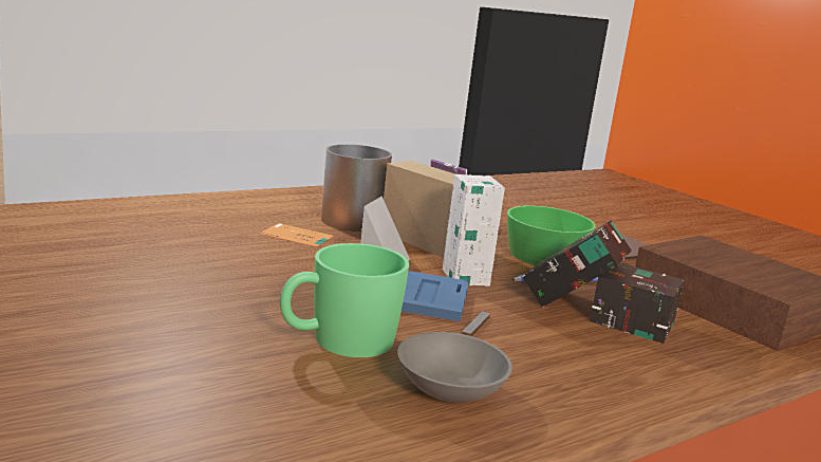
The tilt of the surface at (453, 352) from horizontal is 52 deg.
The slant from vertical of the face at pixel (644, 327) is 0 deg.
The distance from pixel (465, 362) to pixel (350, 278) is 13.1 cm.
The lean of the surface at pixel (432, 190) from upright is 0 deg.
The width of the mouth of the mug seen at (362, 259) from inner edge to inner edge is 8.2 cm.
